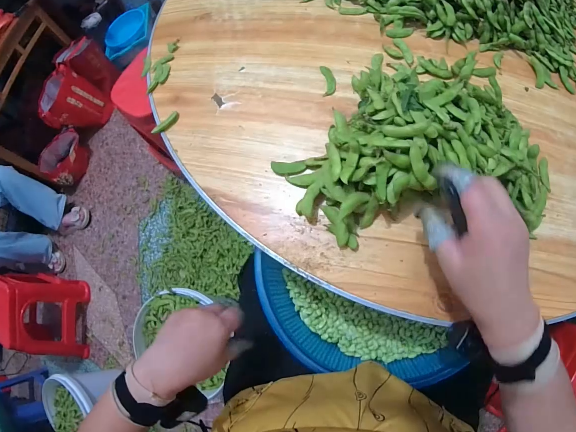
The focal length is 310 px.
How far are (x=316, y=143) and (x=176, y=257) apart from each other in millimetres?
1015

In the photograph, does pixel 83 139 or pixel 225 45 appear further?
pixel 83 139

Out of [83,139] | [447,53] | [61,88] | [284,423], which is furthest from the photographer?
[83,139]

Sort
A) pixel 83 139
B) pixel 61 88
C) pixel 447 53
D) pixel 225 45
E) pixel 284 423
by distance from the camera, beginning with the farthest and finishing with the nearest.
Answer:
pixel 83 139
pixel 61 88
pixel 225 45
pixel 447 53
pixel 284 423

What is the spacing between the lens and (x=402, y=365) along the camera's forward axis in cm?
44.6

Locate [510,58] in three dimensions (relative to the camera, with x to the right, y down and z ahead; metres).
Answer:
(0.326, -0.238, 0.324)

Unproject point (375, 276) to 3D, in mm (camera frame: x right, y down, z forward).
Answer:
(88, 61, 298)

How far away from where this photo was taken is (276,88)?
372mm

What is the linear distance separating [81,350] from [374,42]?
1676mm

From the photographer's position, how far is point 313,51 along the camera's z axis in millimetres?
378

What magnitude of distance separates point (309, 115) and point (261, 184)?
10.1 cm

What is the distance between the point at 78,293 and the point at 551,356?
1.626 m

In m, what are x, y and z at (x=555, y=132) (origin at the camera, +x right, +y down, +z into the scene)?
(0.358, -0.115, 0.286)

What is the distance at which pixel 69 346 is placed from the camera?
1.139 m

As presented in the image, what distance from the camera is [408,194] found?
0.989 feet

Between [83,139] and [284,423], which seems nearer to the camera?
[284,423]

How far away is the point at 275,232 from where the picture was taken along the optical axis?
33.0 cm

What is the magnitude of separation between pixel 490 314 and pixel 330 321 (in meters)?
0.343

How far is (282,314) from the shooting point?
47.2 cm

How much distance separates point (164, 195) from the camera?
50.27 inches

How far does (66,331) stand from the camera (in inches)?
44.39

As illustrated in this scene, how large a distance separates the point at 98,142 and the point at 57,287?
31.95 inches
